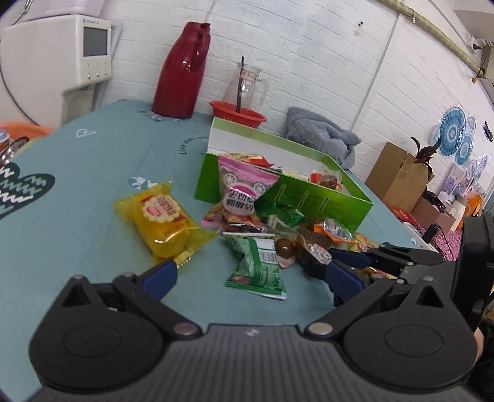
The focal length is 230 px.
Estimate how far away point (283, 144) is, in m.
0.484
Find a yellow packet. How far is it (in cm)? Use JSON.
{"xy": [163, 222], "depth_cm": 18.5}
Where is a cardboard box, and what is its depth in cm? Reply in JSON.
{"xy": [395, 176], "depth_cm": 83.2}
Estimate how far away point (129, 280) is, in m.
0.078
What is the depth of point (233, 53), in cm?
64.1
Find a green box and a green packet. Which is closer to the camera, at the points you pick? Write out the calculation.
Green box: pixel (308, 197), depth ≈ 32.1 cm
Green packet: pixel (256, 263), depth ≈ 21.3 cm
Comparison: 21.3 < 32.1
Closer to the camera: green packet
